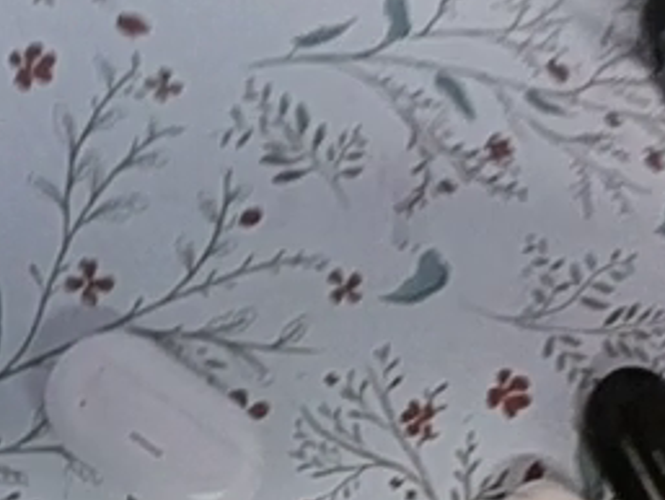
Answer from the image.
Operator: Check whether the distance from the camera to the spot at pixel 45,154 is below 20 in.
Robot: yes
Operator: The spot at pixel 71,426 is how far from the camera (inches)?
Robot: 9.1 in
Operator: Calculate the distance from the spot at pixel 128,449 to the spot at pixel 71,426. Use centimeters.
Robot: 1.7 cm
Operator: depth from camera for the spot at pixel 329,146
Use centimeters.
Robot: 30.8 cm
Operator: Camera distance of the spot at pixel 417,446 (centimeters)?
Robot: 28.1 cm
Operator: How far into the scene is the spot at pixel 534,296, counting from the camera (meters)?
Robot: 0.315 m
